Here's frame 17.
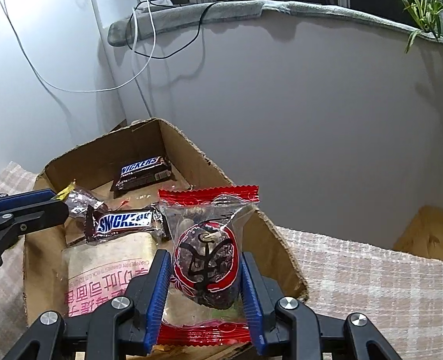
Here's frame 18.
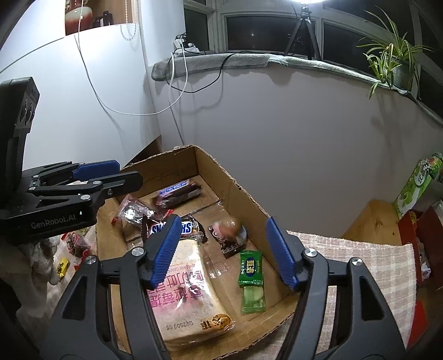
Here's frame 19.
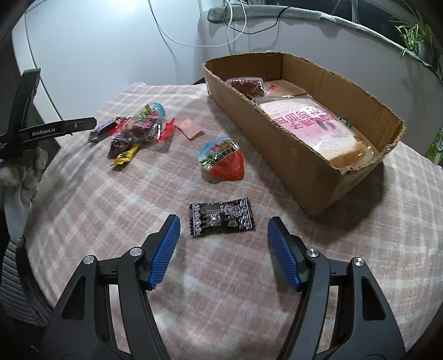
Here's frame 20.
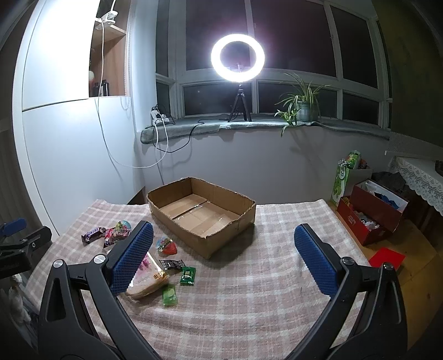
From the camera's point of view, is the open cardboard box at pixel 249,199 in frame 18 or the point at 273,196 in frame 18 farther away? the point at 273,196 in frame 18
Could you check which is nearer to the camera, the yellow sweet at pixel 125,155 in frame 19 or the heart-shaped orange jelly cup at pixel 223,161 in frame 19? the heart-shaped orange jelly cup
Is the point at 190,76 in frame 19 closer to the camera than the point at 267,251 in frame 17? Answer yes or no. no
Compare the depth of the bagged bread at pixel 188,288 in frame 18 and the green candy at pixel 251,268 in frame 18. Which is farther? the green candy
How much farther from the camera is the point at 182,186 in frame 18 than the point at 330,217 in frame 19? 12.5 cm
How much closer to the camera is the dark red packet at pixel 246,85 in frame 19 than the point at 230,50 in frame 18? 82.1 cm
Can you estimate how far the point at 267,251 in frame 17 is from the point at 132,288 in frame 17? 9.6 cm
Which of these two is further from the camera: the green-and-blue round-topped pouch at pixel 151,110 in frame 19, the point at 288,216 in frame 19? the green-and-blue round-topped pouch at pixel 151,110 in frame 19
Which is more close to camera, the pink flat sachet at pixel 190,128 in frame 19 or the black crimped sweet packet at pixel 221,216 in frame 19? the black crimped sweet packet
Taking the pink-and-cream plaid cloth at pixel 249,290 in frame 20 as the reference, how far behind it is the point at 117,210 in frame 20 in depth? 23.1 cm
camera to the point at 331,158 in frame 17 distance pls 56.4 cm
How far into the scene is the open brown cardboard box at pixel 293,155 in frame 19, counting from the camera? 10.9 cm
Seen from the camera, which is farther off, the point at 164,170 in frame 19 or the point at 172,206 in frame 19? the point at 164,170 in frame 19
